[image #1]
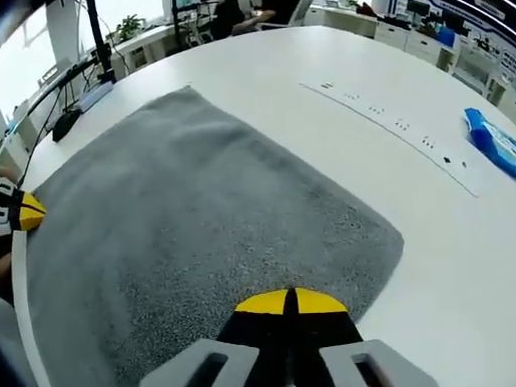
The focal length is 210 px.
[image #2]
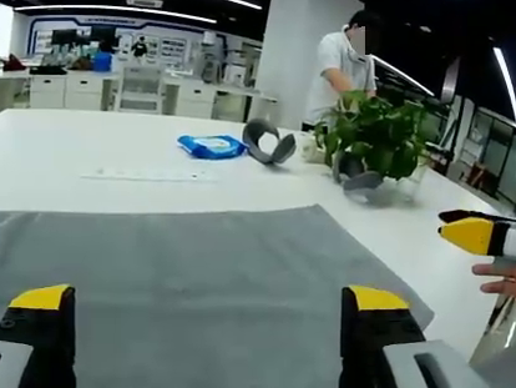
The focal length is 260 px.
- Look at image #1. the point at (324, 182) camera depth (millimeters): 163
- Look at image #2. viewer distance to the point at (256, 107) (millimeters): 3667
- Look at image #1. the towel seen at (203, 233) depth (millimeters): 143
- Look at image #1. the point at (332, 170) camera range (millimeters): 175
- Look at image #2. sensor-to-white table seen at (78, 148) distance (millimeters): 526
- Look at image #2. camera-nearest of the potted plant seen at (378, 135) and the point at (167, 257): point at (167, 257)
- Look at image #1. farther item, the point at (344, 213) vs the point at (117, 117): point at (117, 117)
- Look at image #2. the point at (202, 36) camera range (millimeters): 5384
